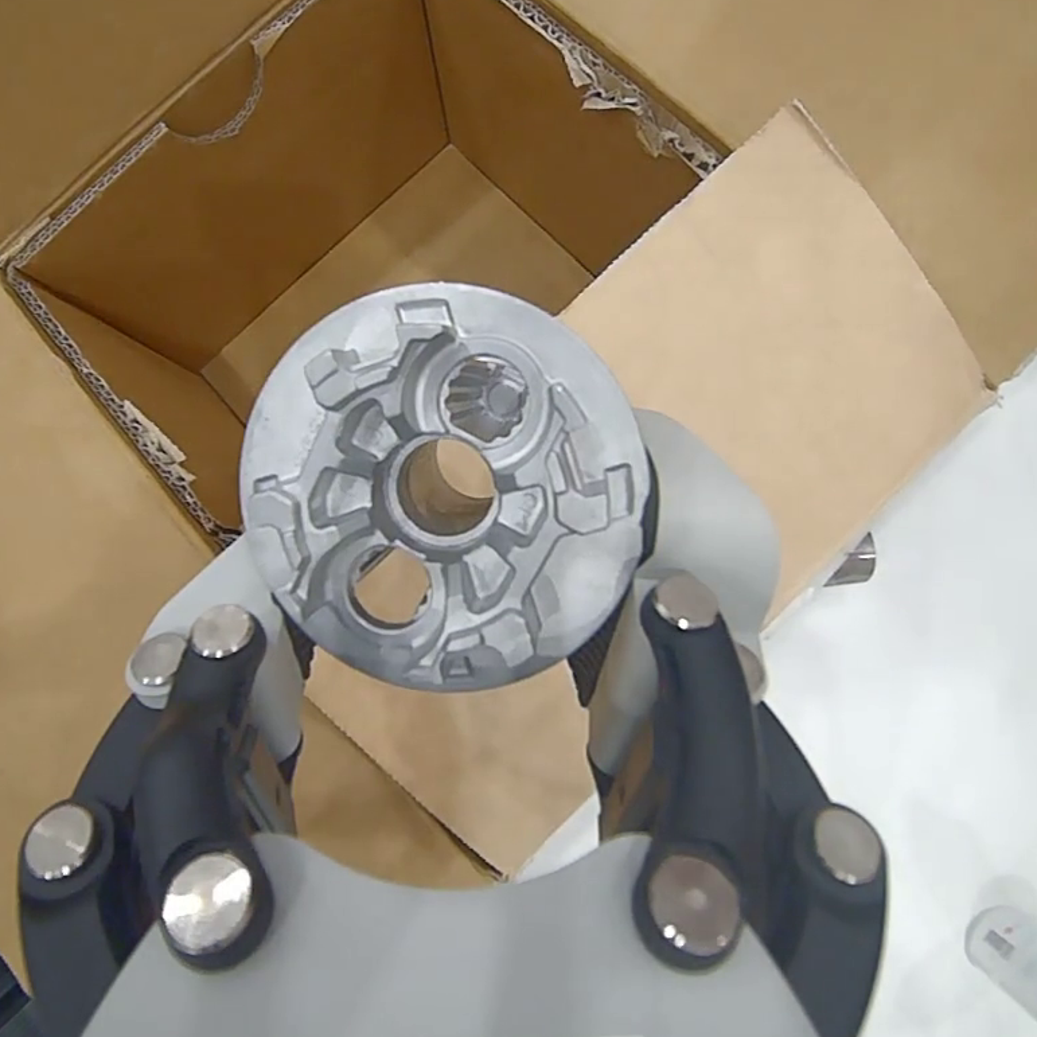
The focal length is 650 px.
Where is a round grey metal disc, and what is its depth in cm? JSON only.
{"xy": [402, 370], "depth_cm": 9.0}
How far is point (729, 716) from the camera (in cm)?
7.2
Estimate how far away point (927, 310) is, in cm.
21.3
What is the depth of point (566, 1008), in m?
0.05
